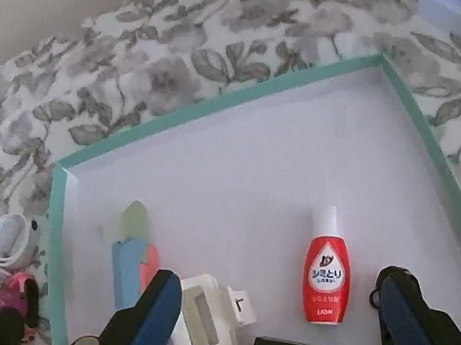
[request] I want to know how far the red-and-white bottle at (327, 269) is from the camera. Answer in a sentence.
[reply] The red-and-white bottle at (327, 269) lies at roughly 7.9 in from the camera.
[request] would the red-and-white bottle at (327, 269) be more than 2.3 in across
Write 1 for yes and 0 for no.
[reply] 0
